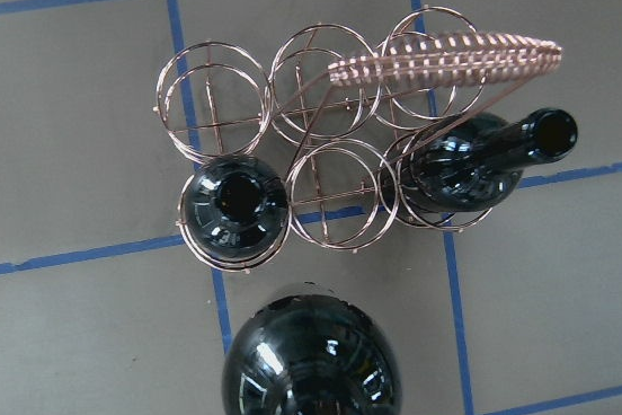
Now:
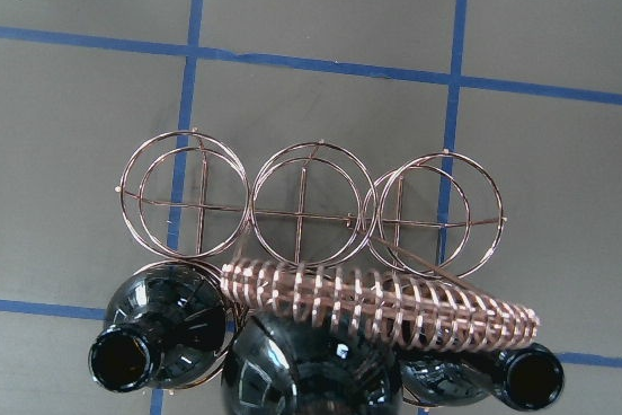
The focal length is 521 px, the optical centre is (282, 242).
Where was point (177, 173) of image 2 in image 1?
[186, 100]
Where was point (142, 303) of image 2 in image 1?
[215, 188]
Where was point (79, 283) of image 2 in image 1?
[126, 221]
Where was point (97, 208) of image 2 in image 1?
[123, 150]
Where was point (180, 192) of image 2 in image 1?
[193, 116]
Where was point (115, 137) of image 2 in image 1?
[121, 81]
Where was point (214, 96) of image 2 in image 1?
[200, 22]
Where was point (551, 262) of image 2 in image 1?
[529, 98]
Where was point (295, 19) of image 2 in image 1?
out of view
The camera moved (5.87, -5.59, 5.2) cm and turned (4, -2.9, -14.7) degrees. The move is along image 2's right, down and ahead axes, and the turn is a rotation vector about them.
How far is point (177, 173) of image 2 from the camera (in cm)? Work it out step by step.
In image 1: (186, 100)
Lens distortion: small
Without the rotation = (186, 100) rotated by (-4, 2.9, 14.7) degrees = (248, 123)
Shift in x = 248 - 177 = 71 px
Pixels from centre = 248 - 282 = -34 px
Depth = (focal length · move right - pixels from centre · move ahead) / shift = (521 · 5.87 - (-34) · 5.2) / 71 = (3058.27 - (-176.8)) / 71 = 3235.07 / 71 = 45.6 cm
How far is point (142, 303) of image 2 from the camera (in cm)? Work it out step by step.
In image 1: (215, 188)
Lens distortion: small
Without the rotation = (215, 188) rotated by (-4, 2.9, 14.7) degrees = (253, 213)
Shift in x = 253 - 142 = 111 px
Pixels from centre = 253 - 282 = -29 px
Depth = (focal length · move right - pixels from centre · move ahead) / shift = (521 · 5.87 - (-29) · 5.2) / 111 = (3058.27 - (-150.8)) / 111 = 3209.07 / 111 = 28.9 cm
